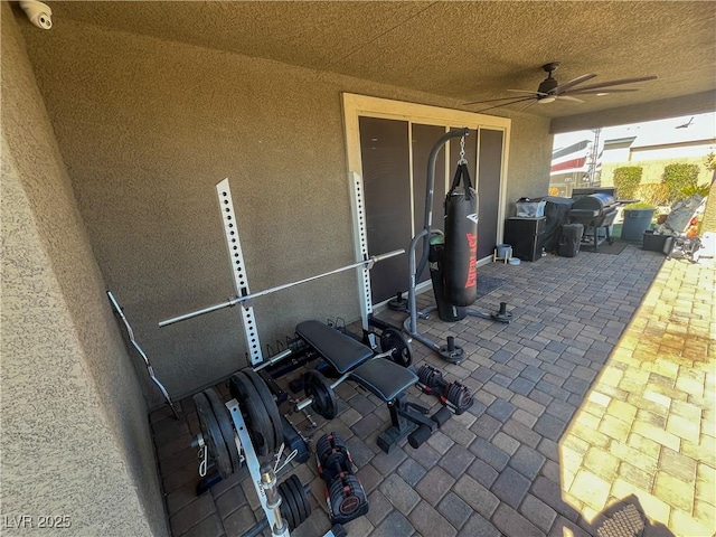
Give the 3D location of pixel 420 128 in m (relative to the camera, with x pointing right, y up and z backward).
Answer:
(0.79, 1.79, -3.56)

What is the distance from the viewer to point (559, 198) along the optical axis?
5520 mm

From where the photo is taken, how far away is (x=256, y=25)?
1697 mm

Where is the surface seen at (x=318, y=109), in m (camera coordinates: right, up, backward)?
(-0.37, 1.49, -2.60)

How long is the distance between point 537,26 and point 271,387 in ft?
10.2

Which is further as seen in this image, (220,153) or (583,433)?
(220,153)

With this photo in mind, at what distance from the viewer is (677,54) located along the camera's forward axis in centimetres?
268

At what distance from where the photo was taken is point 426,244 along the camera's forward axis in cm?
283

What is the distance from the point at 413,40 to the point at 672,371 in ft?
10.8

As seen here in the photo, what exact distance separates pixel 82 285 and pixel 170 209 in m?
1.08

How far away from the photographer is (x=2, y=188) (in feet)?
1.98

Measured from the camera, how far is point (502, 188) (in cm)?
506

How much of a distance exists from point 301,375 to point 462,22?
290cm

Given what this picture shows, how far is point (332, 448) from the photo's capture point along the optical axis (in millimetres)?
1581

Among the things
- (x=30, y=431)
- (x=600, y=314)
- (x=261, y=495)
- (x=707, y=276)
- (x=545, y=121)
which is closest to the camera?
(x=30, y=431)

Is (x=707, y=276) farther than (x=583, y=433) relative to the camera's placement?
Yes

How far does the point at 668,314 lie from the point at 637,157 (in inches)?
493

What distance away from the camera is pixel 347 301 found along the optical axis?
10.8ft

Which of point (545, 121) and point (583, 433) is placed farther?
point (545, 121)

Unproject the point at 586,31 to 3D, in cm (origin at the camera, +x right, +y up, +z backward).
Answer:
(171, 177, -209)

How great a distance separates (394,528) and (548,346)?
2.17 m

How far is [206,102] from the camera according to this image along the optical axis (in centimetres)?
203

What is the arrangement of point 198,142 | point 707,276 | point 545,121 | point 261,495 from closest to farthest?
point 261,495 → point 198,142 → point 707,276 → point 545,121
